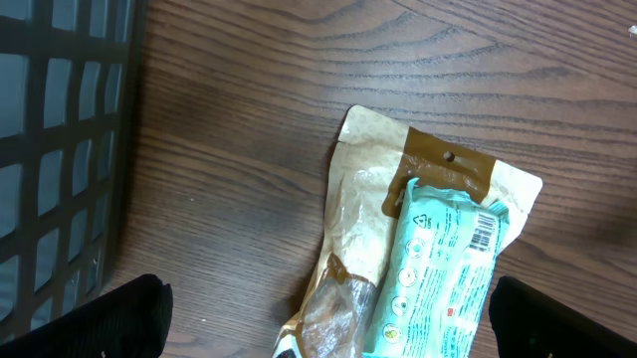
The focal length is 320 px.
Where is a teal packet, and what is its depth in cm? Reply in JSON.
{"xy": [452, 230], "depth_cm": 20.1}
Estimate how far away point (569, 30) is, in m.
0.210
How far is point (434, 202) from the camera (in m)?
0.202
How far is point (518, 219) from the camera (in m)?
0.236
